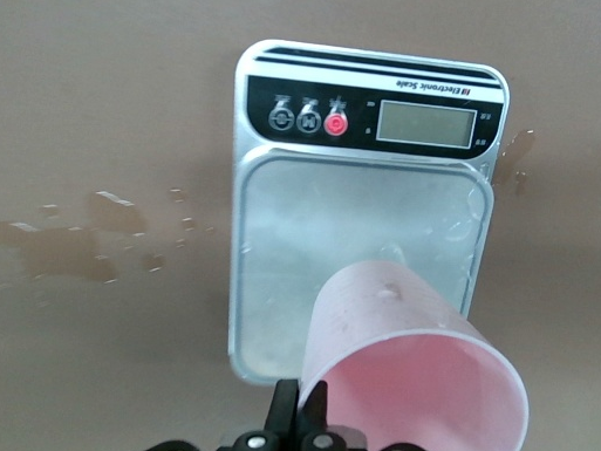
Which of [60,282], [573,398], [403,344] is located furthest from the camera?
[573,398]

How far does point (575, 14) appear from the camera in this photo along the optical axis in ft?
0.815

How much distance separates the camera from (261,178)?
24.7 centimetres

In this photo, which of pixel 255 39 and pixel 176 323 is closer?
pixel 255 39

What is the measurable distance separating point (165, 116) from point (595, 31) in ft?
0.824

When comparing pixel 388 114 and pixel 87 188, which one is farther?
pixel 87 188

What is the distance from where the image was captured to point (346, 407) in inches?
7.75

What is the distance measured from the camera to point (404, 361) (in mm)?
217

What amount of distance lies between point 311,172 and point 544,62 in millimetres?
152

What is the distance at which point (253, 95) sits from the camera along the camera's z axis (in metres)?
0.239

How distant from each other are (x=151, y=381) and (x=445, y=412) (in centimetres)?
22.0

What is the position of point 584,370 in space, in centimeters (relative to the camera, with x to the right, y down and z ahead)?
(22.3, 11.5, 33.9)

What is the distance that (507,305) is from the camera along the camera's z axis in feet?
1.031

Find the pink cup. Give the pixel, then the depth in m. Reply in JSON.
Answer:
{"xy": [419, 380], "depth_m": 0.204}

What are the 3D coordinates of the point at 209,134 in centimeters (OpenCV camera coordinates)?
(-5.2, -5.3, 26.7)

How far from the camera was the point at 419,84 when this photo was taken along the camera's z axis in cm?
23.6

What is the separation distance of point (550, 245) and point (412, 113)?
0.145m

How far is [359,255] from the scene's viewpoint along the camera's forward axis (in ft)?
0.857
